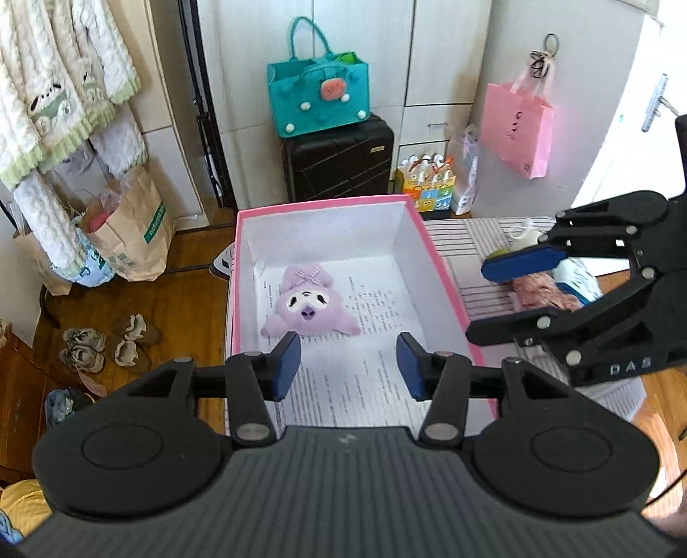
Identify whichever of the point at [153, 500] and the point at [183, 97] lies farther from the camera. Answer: the point at [183, 97]
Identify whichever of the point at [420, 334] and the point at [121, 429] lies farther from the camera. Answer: the point at [420, 334]
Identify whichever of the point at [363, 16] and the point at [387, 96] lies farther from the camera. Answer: the point at [387, 96]
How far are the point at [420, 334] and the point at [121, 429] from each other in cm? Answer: approx. 35.6 centimetres
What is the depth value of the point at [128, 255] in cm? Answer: approx. 87.7 centimetres
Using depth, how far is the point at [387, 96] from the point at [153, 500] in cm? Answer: approx. 123.9 centimetres
